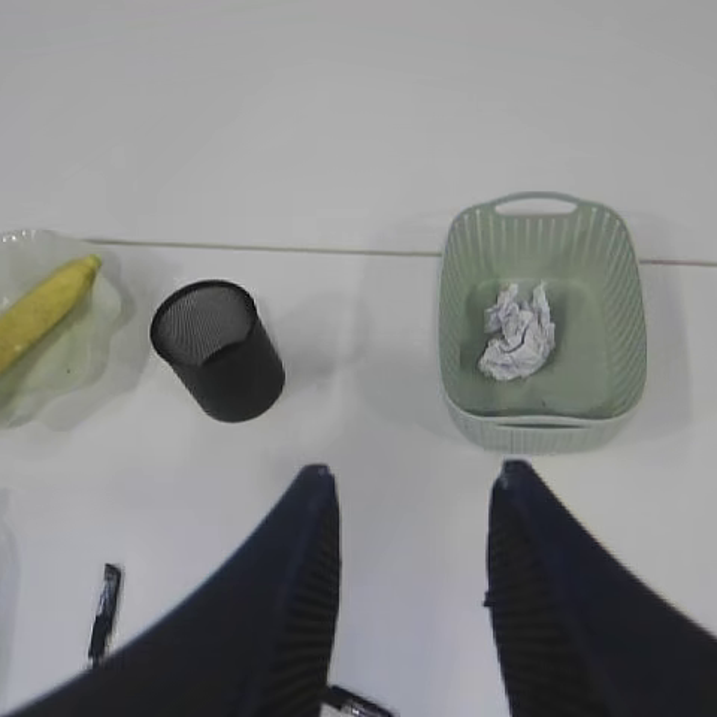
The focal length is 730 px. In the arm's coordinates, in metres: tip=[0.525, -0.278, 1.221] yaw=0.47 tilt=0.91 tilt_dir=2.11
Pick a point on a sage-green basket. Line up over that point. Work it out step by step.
Sage-green basket: at (556, 418)
Going straight down, the gripper lands at: (461, 657)
Offset right in the image ~ 0.075 m
Offset up in the image ~ 0.143 m
Image right, in the arm's axes = (cos(yaw), sin(yaw)) = (cos(0.47), sin(0.47)) = (0.892, 0.453)
Image up, in the arm's axes = (-sin(yaw), cos(yaw)) = (-0.453, 0.892)
Move = offset right * image right + offset up * image up = 0.075 * (0.892, 0.453) + 0.143 * (-0.453, 0.892) = (0.002, 0.162) m
Goal = tip + move = (0.525, -0.278) + (0.002, 0.162) = (0.527, -0.116) m
Length of the move = sqrt(0.002**2 + 0.162**2) = 0.162 m
Lined up before moving (within 0.02 m)? 0.162 >= 0.02, so no
